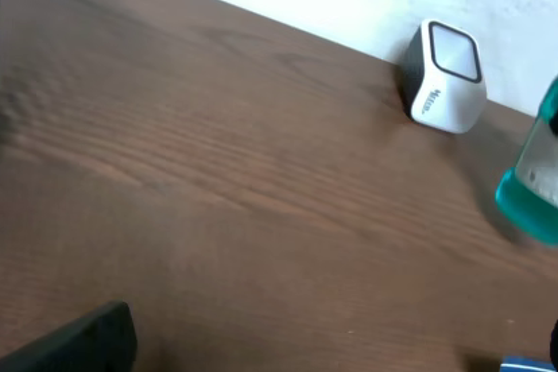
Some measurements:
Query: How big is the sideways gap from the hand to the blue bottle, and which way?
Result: right: 169 mm
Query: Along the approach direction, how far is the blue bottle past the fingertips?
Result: 247 mm
